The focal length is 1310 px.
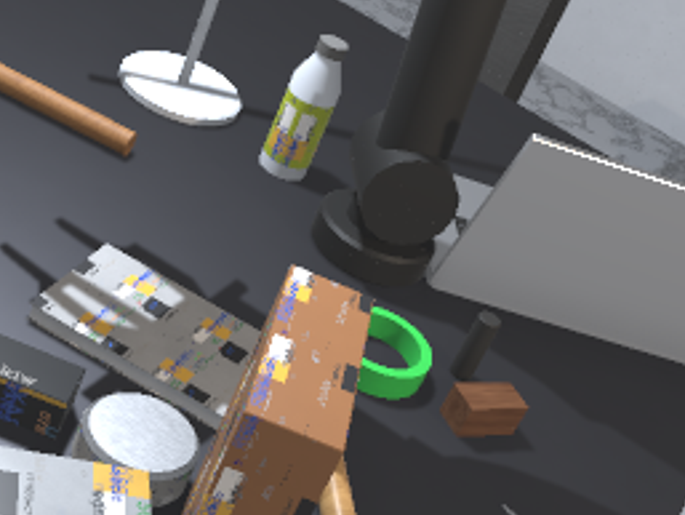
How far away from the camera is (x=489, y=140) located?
1.633 m

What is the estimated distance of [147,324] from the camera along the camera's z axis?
1.039m

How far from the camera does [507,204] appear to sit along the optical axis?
1187 mm

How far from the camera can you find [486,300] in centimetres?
129.5

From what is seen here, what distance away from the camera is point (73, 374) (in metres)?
0.925

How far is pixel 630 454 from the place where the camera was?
1.180m
